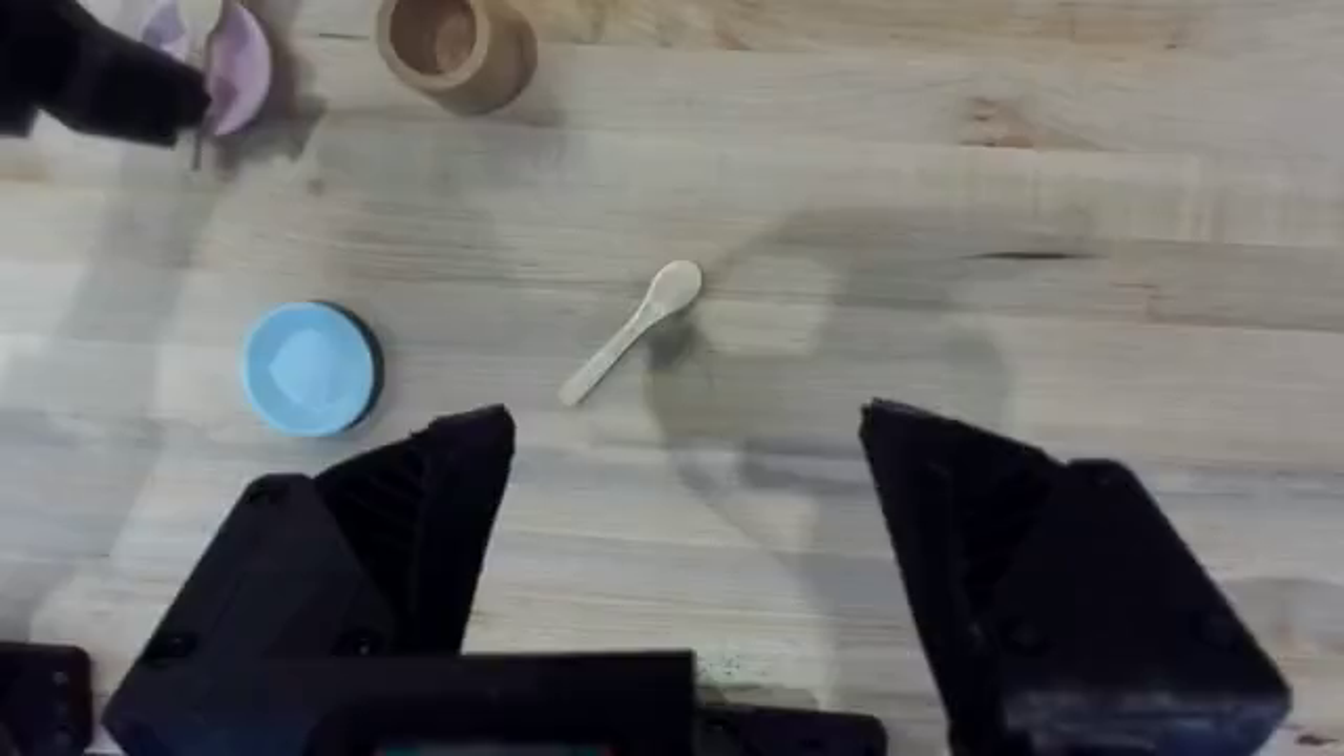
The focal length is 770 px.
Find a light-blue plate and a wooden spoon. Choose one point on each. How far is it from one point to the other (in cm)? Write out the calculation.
Light-blue plate: at (307, 366), depth: about 45.0 cm
Wooden spoon: at (633, 332), depth: about 43.9 cm
Offset across the image: about 19.2 cm
Depth offset = 45.0 - 43.9 = 1.1 cm
Distance = sqrt(offset across the image^2 + depth offset^2) = sqrt(19.2^2 + 1.1^2) = 19.2 cm
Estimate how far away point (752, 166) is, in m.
0.428
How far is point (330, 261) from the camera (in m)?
0.447
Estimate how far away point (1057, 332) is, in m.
0.429
